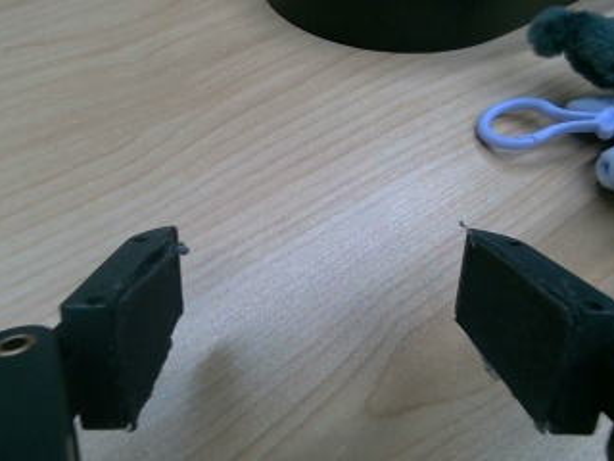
the black oval tray @ x=400, y=25 depth (from camera): 183 millimeters
estimated depth of pixel x=236, y=365: 114 millimeters
pixel x=146, y=342/pixel x=423, y=229 closer to camera: pixel x=146, y=342
